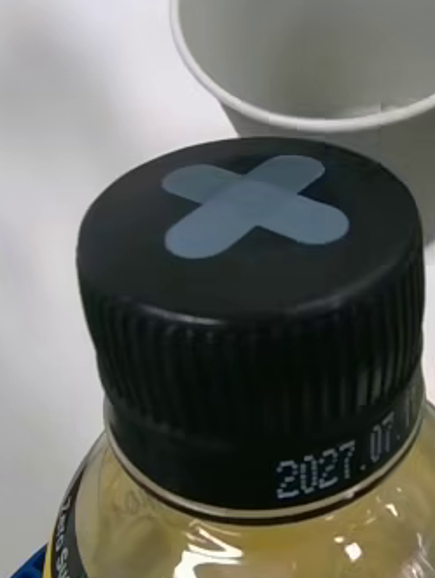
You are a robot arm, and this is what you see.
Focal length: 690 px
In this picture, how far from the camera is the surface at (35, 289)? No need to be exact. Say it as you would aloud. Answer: sixty-four centimetres
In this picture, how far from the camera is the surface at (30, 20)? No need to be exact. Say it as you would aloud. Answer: seventy-nine centimetres
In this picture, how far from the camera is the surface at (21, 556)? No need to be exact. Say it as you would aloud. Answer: fifty-five centimetres
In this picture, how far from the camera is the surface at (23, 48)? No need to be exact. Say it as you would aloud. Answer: seventy-seven centimetres
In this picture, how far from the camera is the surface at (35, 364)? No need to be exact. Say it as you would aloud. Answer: sixty-one centimetres
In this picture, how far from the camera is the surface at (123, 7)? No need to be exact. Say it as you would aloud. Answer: seventy-five centimetres
